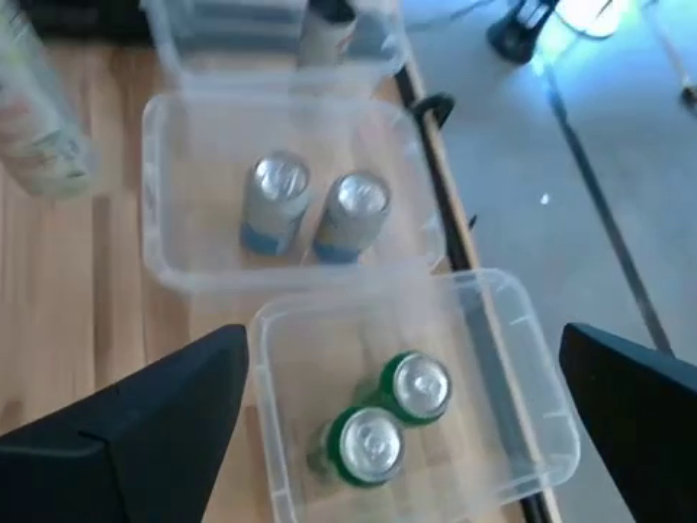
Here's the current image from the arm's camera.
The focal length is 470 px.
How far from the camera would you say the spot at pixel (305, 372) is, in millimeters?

Approx. 505 mm.

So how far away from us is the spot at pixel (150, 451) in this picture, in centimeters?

Approx. 6.8 cm.

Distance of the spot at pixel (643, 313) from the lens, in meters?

Approx. 1.747 m.

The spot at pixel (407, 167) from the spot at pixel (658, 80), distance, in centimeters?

Approx. 262.0 cm.

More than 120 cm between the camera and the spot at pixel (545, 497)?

No.

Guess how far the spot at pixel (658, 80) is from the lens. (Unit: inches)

Approx. 94.7 in.

